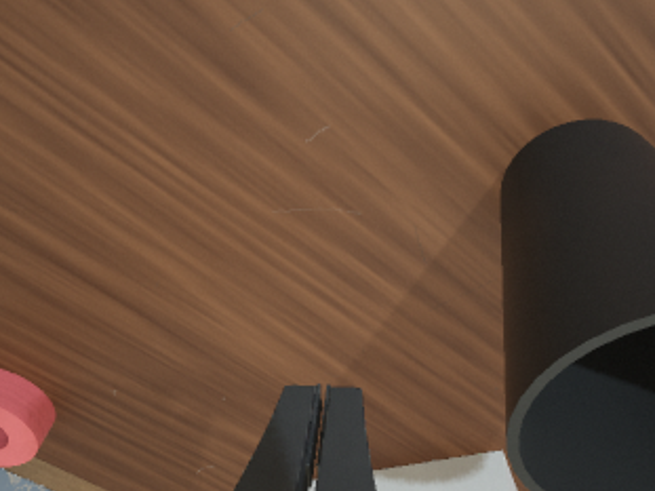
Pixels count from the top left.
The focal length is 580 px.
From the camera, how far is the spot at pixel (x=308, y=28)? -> 191 millimetres.
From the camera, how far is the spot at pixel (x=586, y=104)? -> 195 millimetres.
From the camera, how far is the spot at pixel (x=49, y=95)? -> 218 millimetres.
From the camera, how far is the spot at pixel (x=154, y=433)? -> 345 millimetres.
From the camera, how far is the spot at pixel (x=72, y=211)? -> 251 millimetres.
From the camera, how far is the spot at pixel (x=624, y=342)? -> 195 millimetres.
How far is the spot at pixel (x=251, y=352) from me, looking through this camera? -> 294 millimetres.
